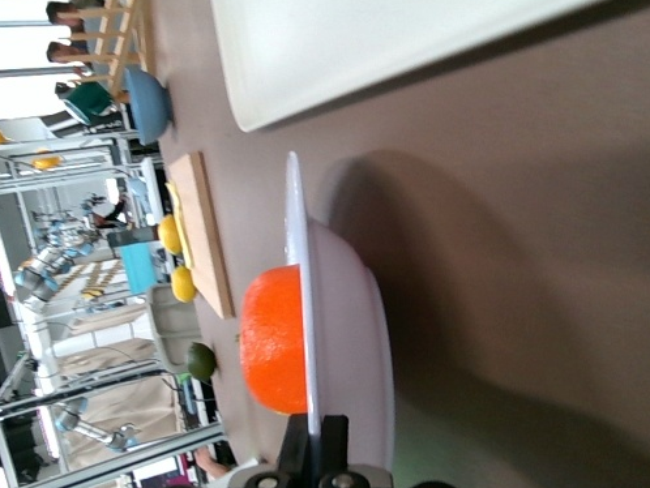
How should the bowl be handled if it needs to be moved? Grip it firmly by the rim and keep it level so its contents don't roll out.
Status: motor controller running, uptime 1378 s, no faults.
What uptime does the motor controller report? The motor controller reports an uptime of 1378 s.
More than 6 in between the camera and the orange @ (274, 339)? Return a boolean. True
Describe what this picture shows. A gripper is at the rim of a pale bowl holding an orange fruit on a brownish table, with a cutting board, yellow fruit and robot arms in the background.
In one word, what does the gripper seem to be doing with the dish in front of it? Grasping
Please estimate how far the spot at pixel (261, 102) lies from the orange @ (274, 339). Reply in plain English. I get 8.3 in.
